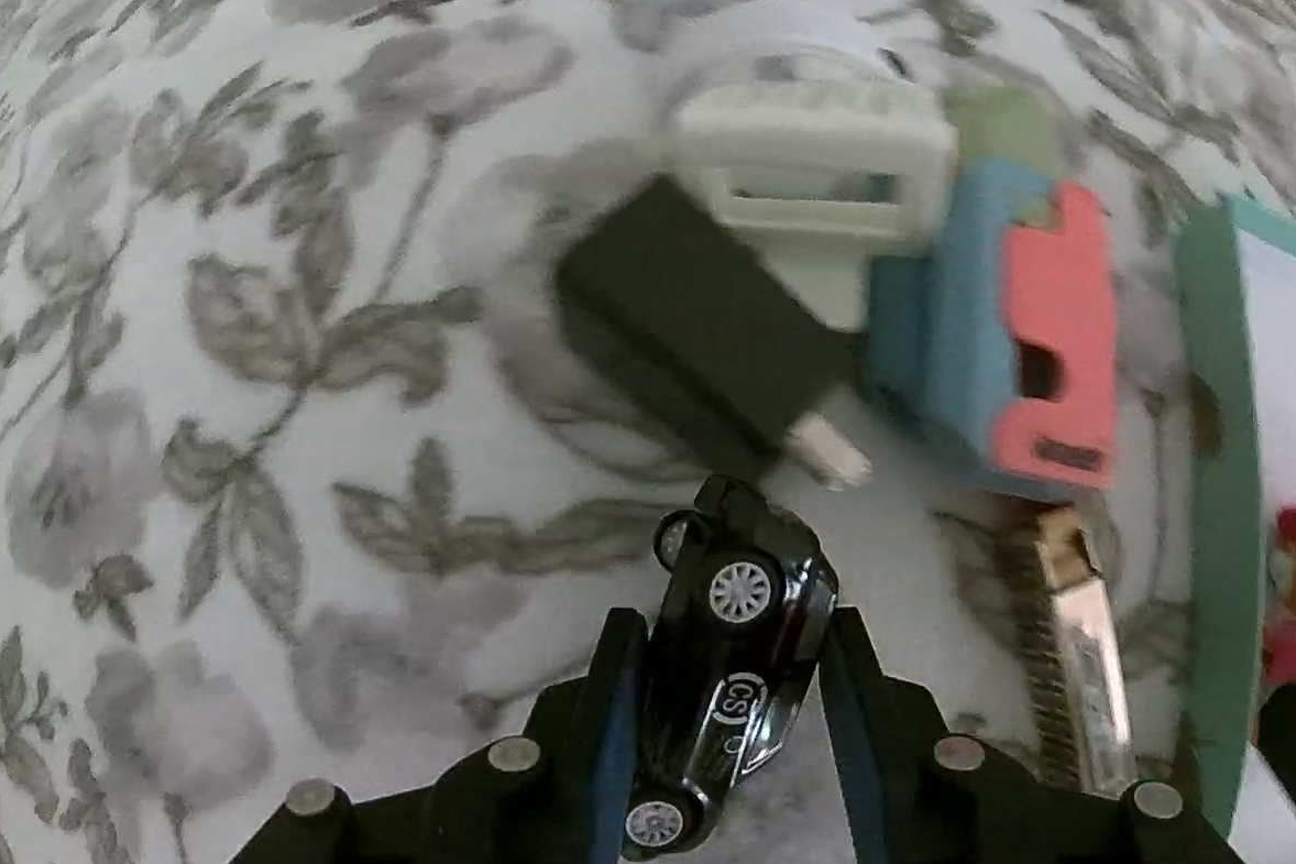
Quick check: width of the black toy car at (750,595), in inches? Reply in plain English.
The black toy car at (750,595) measures 1.0 in across.
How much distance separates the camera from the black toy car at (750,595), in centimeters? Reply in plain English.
The camera sees the black toy car at (750,595) at a depth of 9.8 cm.
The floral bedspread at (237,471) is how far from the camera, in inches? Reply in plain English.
In camera coordinates, the floral bedspread at (237,471) has a depth of 4.9 in.
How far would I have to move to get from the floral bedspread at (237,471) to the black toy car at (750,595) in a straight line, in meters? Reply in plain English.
The distance of the floral bedspread at (237,471) from the black toy car at (750,595) is about 0.120 m.
